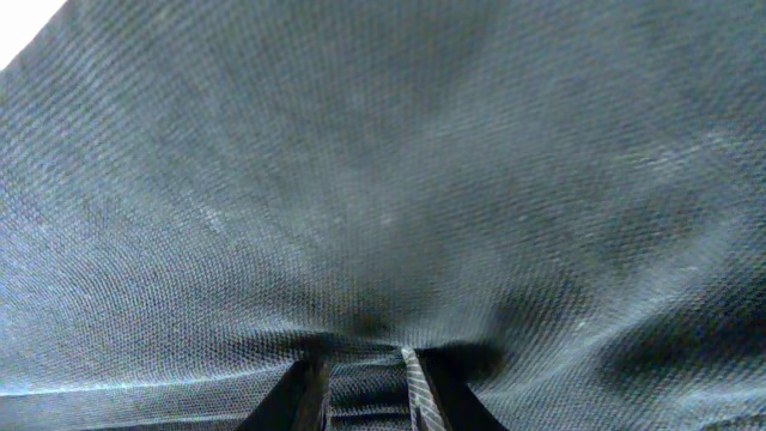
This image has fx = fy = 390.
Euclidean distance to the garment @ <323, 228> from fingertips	0.043 metres
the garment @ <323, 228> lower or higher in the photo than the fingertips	higher
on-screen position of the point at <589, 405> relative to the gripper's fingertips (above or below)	below
